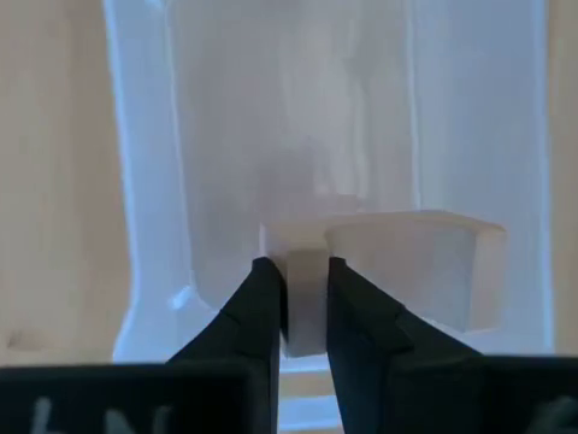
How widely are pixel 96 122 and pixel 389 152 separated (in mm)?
146

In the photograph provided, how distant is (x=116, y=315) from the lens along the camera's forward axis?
0.200 metres

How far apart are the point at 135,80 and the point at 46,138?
5.5 centimetres

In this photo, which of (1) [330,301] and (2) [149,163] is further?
(2) [149,163]

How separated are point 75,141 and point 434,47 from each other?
0.182 m

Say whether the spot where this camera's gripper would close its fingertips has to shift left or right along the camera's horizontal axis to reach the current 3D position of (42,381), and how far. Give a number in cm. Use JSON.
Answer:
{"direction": "left", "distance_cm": 2.4}

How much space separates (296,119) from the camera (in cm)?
19.2

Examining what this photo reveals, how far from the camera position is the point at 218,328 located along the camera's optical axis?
6.7 centimetres

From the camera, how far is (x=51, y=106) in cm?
18.9

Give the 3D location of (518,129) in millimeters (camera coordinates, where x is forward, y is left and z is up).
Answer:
(195, -110, 42)

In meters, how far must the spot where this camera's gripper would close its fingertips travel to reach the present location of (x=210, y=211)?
0.098

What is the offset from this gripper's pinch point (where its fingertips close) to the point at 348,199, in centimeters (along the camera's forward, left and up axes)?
(8.6, -2.7, 2.6)

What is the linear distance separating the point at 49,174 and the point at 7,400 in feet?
0.626

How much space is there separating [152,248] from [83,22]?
11.8cm

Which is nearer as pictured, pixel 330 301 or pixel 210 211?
pixel 330 301

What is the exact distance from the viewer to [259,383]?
0.159 ft

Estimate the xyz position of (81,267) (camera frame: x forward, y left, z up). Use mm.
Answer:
(197, 109, -26)

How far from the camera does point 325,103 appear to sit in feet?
0.627

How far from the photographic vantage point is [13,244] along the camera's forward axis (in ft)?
0.641

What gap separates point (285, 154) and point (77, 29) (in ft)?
0.397

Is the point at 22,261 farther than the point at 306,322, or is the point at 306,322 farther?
the point at 22,261

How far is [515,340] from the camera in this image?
0.675 feet

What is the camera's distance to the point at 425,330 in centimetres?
6.8

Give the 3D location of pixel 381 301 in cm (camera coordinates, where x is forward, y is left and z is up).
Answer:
(8.0, -1.8, -1.7)

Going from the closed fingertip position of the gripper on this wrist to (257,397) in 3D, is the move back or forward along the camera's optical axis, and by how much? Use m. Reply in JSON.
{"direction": "back", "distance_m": 0.064}
